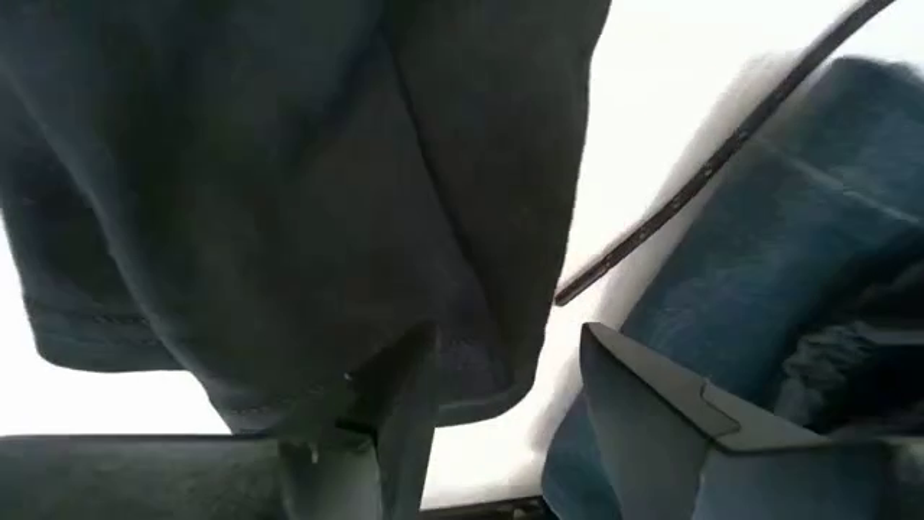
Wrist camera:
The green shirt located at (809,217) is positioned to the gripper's right.
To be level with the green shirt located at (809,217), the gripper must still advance 3.7 cm.
